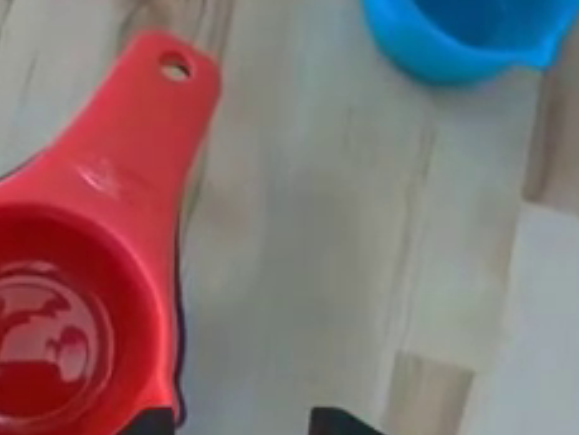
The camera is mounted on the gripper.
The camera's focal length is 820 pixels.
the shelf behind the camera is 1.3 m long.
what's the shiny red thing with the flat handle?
it looks like a plastic measuring cup.
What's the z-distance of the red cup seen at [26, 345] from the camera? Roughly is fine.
243 millimetres.
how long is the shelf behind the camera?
1.3 m
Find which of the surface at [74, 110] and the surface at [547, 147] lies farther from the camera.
The surface at [547, 147].
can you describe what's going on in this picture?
a wrist or gripper camera is looking down at a pale wooden surface with a couple of colorful plastic cups on it. one is on the left and another is partly cut off at the top right. the dark tips of the gripper poke in at the bottom edge.
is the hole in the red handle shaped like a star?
no, the hole in the red handle is rounded, not star-shaped.
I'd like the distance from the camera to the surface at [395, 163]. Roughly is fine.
319 millimetres.
